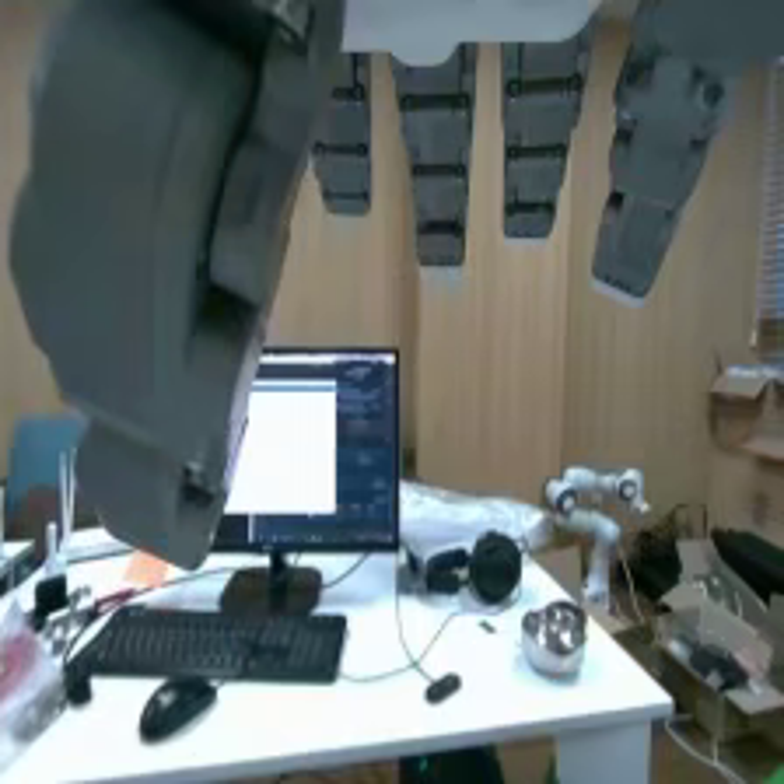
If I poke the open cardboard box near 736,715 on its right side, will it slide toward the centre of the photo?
yes
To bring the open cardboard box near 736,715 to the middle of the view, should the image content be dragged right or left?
left
